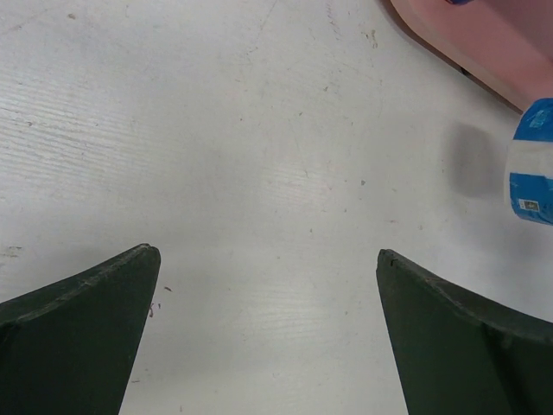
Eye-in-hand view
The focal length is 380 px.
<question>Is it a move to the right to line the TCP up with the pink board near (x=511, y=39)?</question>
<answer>yep</answer>
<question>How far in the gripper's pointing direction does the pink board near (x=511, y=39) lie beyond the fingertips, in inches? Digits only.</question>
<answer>13</answer>
